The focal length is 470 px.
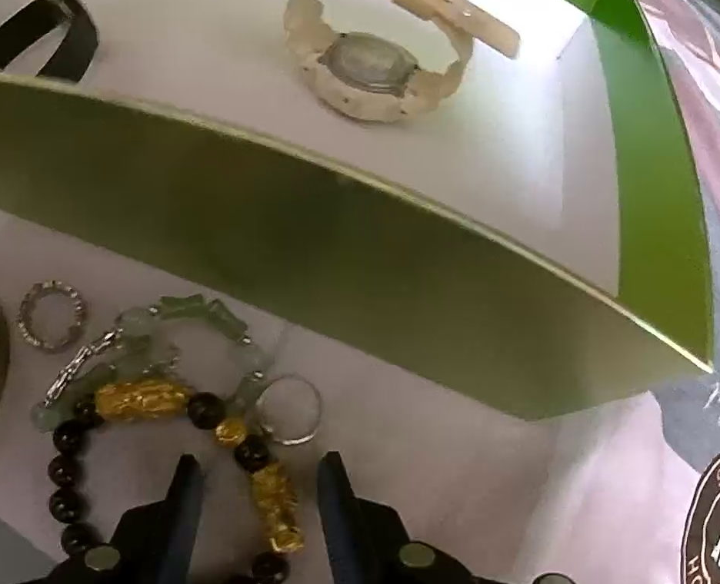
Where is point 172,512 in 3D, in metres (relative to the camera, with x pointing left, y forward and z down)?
(0.036, 0.081, 0.043)

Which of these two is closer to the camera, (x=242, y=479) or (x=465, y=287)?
(x=465, y=287)

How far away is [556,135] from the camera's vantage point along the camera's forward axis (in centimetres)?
19.2

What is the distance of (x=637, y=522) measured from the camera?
0.131 metres

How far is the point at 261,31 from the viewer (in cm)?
17.5

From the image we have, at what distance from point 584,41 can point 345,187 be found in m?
0.197

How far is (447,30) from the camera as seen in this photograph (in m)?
0.126

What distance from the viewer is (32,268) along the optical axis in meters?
0.118

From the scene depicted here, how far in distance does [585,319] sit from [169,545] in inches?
3.37

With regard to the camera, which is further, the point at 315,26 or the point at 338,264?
the point at 315,26

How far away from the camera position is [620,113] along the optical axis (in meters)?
0.145

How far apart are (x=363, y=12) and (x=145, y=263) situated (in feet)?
0.506

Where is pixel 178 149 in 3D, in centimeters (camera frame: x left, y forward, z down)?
(2.9, 7.3, -2.5)

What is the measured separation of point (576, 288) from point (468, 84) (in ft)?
0.484

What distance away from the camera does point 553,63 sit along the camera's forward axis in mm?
218

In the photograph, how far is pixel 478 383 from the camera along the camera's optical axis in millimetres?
125

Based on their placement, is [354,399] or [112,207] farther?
[354,399]

